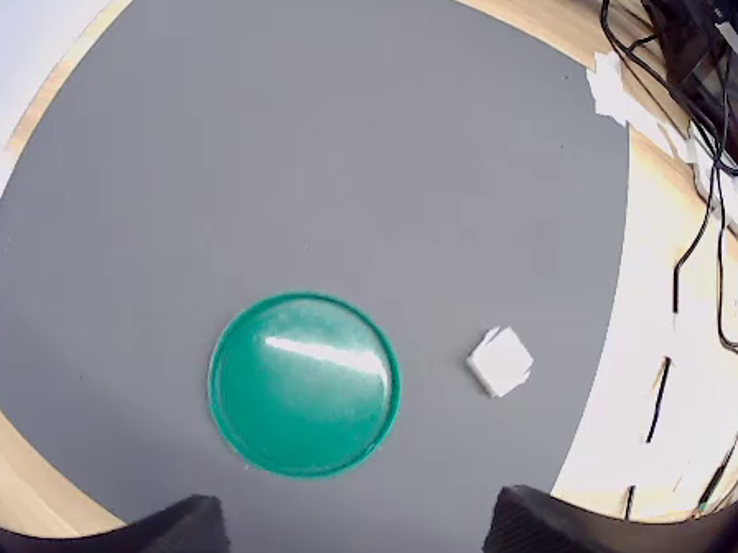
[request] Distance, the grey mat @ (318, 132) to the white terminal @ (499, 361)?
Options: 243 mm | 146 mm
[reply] 146 mm
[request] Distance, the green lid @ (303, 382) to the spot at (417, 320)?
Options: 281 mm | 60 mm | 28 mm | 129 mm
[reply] 60 mm
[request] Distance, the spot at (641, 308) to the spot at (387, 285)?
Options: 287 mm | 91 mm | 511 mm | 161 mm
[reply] 161 mm
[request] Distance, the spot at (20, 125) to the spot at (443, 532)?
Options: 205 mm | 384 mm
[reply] 384 mm
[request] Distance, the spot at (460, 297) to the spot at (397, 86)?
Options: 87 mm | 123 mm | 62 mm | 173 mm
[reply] 123 mm
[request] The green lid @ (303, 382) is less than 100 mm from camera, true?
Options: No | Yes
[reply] No
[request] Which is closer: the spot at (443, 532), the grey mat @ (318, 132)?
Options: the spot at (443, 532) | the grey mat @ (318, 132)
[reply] the spot at (443, 532)
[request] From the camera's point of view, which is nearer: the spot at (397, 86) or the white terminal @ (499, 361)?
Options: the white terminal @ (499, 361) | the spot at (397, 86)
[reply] the white terminal @ (499, 361)
